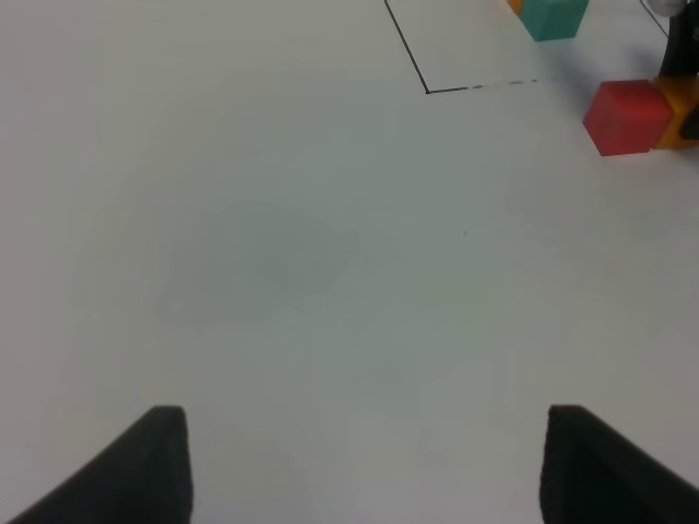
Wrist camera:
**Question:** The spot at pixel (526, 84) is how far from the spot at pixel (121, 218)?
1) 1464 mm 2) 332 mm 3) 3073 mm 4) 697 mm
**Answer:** 2) 332 mm

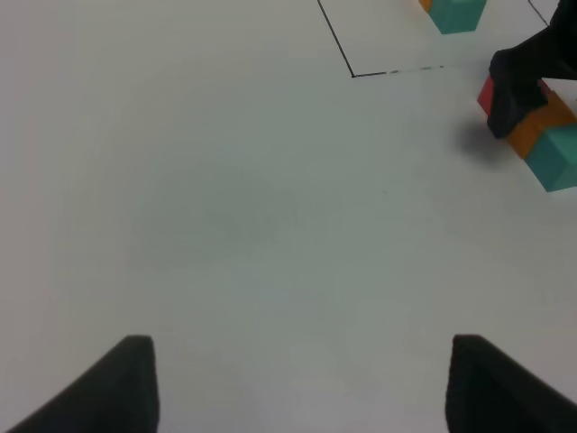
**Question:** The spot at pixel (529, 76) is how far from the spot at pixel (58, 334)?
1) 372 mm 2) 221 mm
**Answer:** 1) 372 mm

